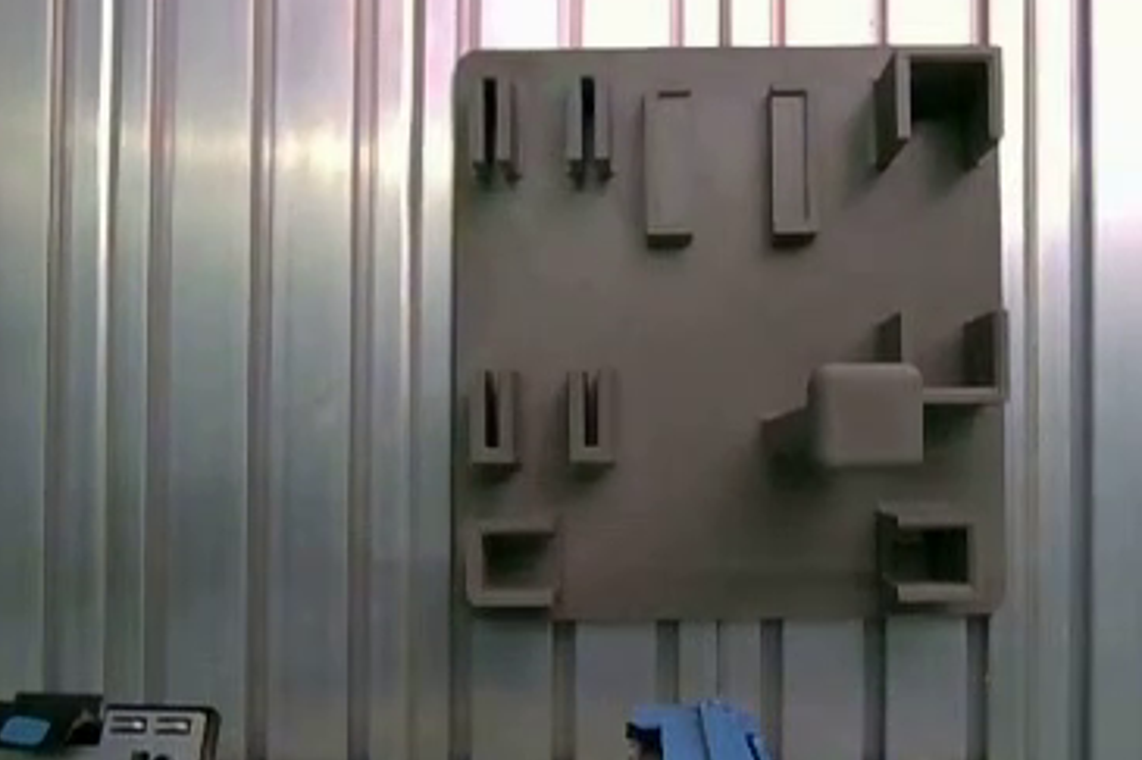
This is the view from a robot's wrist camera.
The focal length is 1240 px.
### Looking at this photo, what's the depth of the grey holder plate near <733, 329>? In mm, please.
The grey holder plate near <733, 329> sits 466 mm from the camera.

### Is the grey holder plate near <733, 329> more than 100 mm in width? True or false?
true

